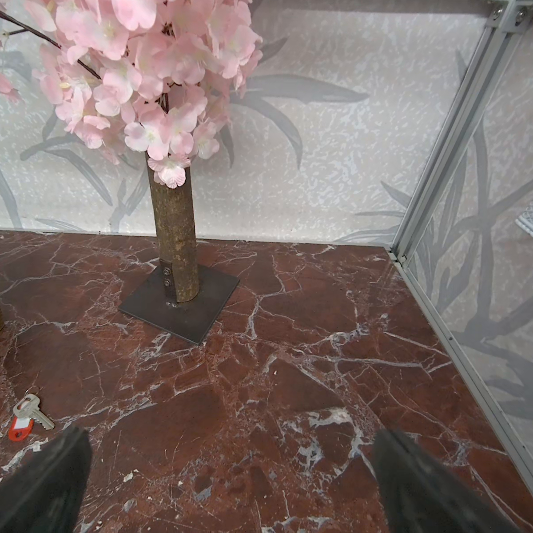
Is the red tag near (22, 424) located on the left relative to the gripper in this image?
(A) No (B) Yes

B

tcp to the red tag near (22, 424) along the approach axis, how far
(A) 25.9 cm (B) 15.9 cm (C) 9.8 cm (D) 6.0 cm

B

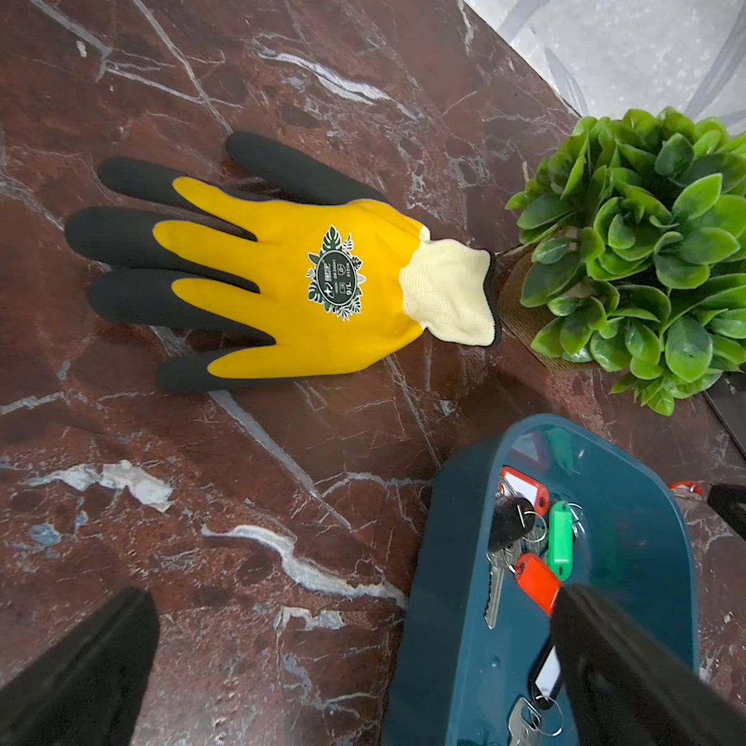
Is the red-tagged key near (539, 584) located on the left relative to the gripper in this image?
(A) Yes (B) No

B

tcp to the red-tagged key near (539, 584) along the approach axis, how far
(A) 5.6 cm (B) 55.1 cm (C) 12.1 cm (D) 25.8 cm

C

